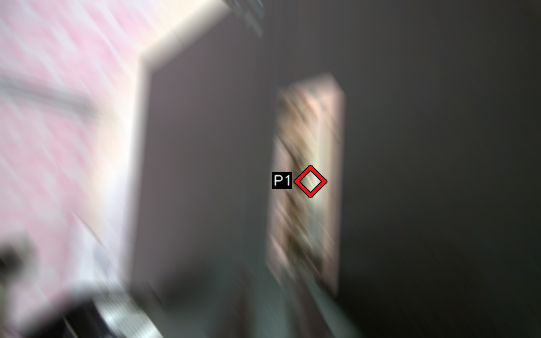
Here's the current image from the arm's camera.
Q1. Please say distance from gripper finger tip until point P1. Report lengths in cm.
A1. ~5.1 cm

